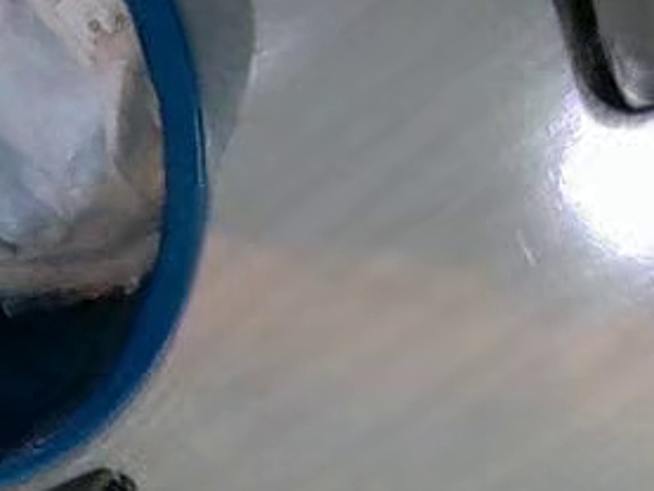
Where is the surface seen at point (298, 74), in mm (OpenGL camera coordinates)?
(-15, 91, -532)

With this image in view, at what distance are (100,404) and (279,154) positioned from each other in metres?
0.257

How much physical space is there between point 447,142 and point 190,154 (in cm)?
27.5

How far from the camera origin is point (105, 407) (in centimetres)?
31.5

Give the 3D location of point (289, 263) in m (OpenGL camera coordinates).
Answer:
(-0.022, -0.011, -0.566)

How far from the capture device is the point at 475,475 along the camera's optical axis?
598mm

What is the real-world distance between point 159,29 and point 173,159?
38mm

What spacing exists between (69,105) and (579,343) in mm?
335

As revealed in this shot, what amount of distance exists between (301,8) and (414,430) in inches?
10.22

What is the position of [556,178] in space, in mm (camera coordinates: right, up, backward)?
(128, 37, -542)

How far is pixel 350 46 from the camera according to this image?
1.725ft

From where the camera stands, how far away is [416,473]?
1.975ft

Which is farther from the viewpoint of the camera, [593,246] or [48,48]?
[593,246]

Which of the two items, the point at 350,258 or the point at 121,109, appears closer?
the point at 121,109

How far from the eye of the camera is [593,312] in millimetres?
564

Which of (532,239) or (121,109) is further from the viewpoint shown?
(532,239)

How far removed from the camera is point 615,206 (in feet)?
1.785

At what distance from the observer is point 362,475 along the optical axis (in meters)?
0.605

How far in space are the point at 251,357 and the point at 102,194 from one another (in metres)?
0.217

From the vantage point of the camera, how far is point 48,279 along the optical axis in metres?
0.419

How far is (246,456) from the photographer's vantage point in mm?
608
